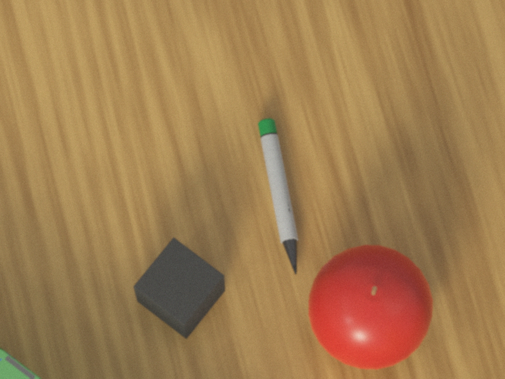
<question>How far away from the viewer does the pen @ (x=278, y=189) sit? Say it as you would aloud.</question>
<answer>one hundred ten centimetres</answer>
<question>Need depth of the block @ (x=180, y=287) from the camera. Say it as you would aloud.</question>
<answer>one hundred six centimetres</answer>
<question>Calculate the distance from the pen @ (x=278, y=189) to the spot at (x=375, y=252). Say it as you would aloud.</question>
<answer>nine centimetres</answer>
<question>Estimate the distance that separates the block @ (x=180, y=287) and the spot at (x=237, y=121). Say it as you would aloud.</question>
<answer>twelve centimetres</answer>
